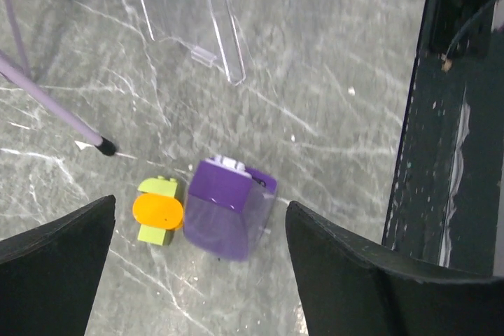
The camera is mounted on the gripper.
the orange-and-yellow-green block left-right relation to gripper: left
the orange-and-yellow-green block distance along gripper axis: 4.4 in
